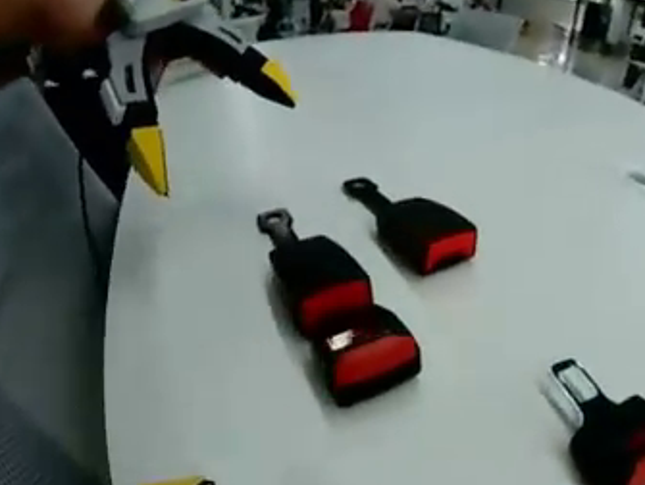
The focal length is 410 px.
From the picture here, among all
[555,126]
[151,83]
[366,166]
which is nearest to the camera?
[151,83]

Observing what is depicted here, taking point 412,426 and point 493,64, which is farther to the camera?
point 493,64

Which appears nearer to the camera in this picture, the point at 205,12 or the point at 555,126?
the point at 205,12

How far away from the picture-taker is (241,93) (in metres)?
0.788

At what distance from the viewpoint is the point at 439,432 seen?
7.27 inches

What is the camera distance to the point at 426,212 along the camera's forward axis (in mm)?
303

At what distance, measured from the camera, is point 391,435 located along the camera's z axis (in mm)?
187

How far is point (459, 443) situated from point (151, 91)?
30.6cm

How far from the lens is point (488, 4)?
4970 mm

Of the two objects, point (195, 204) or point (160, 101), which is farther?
point (160, 101)

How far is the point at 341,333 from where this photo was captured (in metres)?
0.209

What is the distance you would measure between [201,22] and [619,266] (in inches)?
16.09

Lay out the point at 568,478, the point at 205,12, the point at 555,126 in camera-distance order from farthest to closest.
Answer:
1. the point at 555,126
2. the point at 205,12
3. the point at 568,478

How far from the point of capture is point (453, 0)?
198.43 inches

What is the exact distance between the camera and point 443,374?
0.214 meters

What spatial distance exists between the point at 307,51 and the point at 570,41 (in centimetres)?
490.1

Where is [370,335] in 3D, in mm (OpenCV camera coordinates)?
(24, 48, 205)

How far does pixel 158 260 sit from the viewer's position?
33.3 cm

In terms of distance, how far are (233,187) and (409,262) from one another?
0.218 meters

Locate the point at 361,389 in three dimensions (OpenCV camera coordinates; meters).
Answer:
(0.018, 0.074, 0.196)

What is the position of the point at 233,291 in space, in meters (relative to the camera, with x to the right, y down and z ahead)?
(-0.065, 0.034, 0.291)

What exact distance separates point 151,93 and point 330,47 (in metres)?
1.174

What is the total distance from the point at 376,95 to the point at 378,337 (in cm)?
59.7
